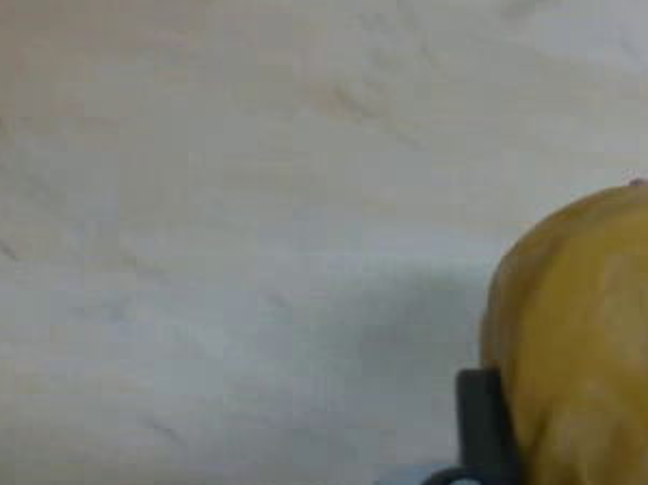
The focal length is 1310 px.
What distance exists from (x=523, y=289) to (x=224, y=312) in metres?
0.111

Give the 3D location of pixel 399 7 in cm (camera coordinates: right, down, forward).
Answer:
(1.7, -5.3, 29.5)

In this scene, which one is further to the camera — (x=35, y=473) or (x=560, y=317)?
(x=35, y=473)

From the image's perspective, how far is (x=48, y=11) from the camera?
30.1 centimetres

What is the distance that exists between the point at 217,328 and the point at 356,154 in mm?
48

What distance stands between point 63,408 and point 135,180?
51 millimetres

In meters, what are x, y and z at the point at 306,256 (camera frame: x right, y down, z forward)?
(-0.004, 0.003, 0.281)

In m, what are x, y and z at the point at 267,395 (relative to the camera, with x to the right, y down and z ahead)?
(-0.012, 0.032, 0.274)

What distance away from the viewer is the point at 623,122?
0.283m

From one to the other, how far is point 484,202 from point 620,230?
107 millimetres

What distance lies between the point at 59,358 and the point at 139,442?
25 millimetres

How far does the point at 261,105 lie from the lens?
291 millimetres

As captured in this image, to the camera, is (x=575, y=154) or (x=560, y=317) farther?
(x=575, y=154)

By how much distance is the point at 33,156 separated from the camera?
0.958 ft

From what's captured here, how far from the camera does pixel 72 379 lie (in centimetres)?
27.8

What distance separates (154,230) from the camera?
0.936 ft

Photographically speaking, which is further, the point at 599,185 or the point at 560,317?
the point at 599,185

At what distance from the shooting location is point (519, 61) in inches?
11.39

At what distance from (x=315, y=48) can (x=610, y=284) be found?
0.456 feet

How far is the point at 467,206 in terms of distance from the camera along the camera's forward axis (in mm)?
281

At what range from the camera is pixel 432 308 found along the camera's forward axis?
10.87 inches
